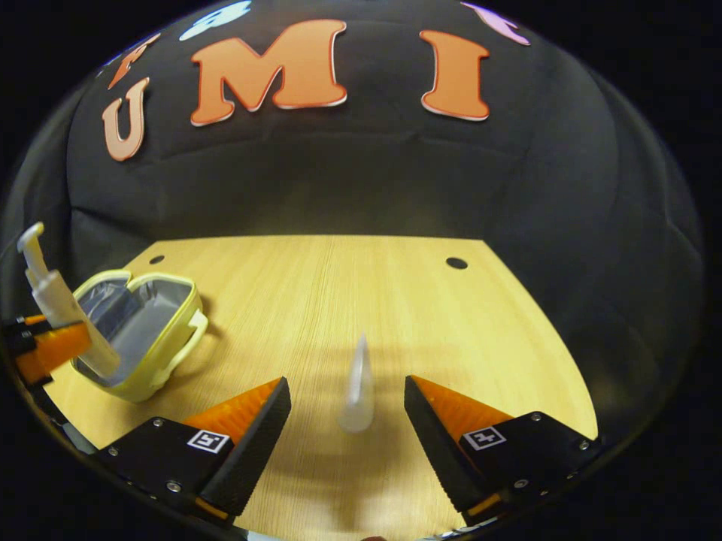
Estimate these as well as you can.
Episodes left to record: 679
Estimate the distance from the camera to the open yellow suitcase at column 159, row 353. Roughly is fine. Roughly 0.23m.
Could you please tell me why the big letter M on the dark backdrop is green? It's actually orange, not green.
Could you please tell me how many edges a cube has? Twelve edges
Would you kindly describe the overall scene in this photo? A light wooden table stands in front of a dark fabric backdrop decorated with colourful letters. A black and orange gripper reaches in from the bottom, with a translucent, pointed object on the table between its fingers. To the left is an open yellow and grey case, with a white syringe-like object held by another orange-tipped gripper beside it.
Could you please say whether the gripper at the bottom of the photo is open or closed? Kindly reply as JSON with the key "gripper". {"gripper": "open"}
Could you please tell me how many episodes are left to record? 679 episodes
